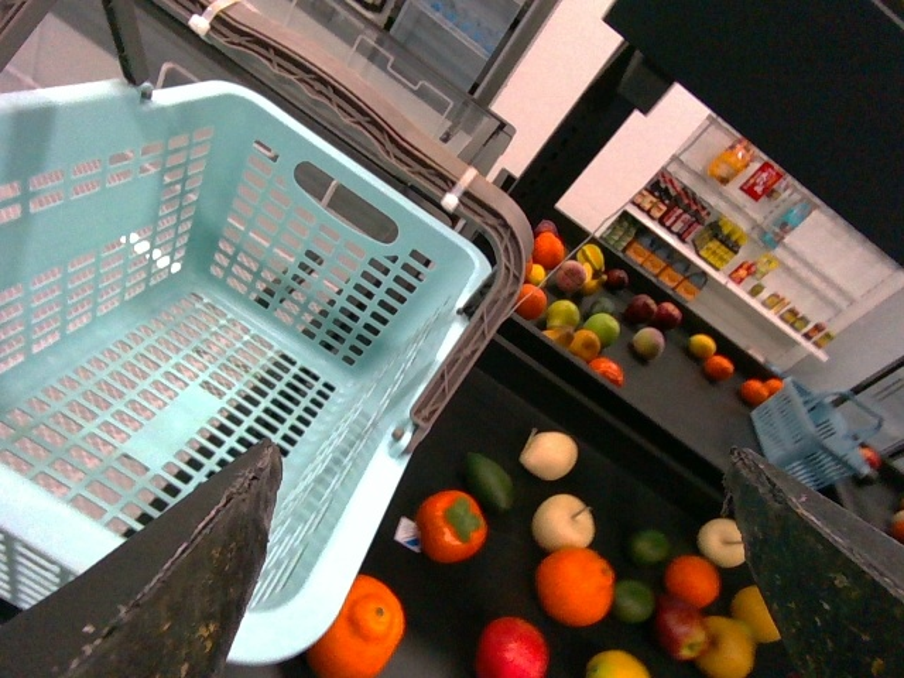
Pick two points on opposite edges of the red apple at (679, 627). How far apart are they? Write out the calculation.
Physical size ≈ 6.7 cm
Edges: (654, 627), (704, 627)
Size in pixels = 704 - 654 = 50 px
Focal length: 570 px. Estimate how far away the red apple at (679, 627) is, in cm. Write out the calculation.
Distance = focal length × physical size / size in pixels = 570 × 6.7 / 50 = 76.4 cm
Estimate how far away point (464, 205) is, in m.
0.271
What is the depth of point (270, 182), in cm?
48.0
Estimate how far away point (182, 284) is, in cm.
52.2
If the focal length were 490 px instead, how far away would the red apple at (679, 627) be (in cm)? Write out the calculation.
Distance = focal length × physical size / size in pixels = 490 × 6.7 / 50 = 65.7 cm
